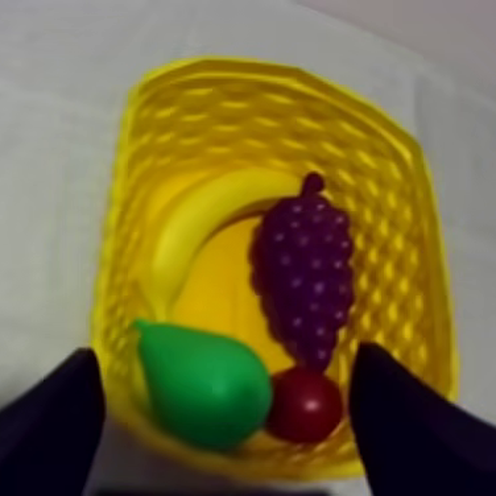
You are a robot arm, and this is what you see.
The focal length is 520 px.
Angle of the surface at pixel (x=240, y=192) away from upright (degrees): 67 deg
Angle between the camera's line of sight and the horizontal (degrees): 60 deg
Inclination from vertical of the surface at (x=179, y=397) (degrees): 53 deg
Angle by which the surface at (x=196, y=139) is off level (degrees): 79 deg
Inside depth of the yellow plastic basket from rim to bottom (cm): 11 cm
